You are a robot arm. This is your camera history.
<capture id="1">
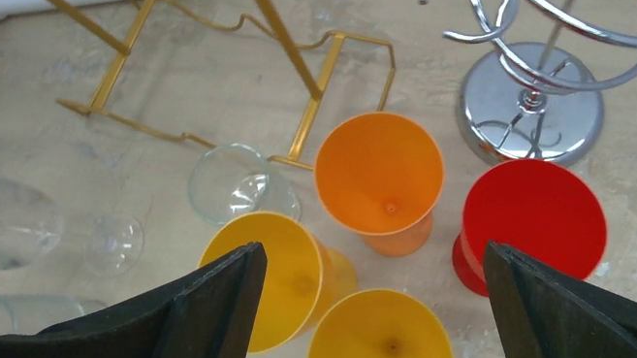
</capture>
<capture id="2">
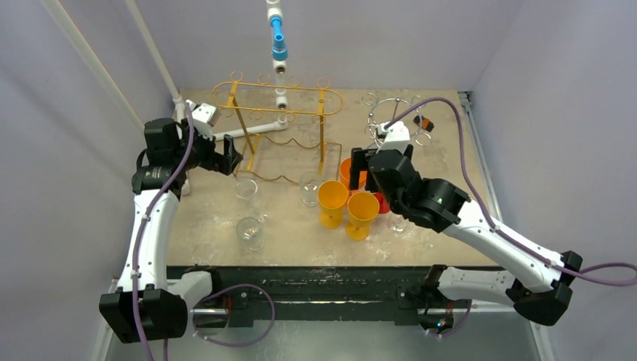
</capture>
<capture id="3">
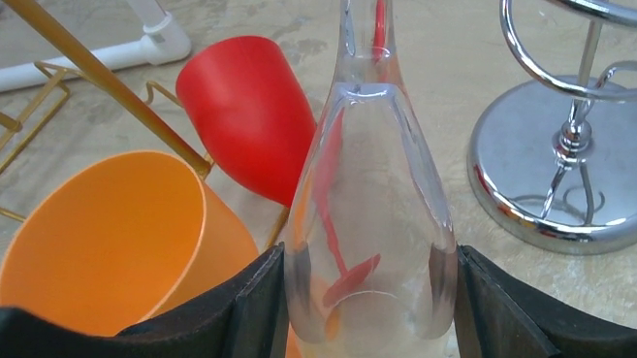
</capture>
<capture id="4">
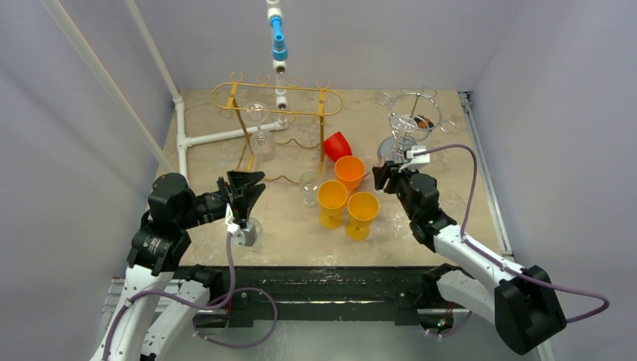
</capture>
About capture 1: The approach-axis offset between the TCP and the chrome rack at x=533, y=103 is 25.0 cm.
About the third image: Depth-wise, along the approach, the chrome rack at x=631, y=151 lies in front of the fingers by 12.3 cm.
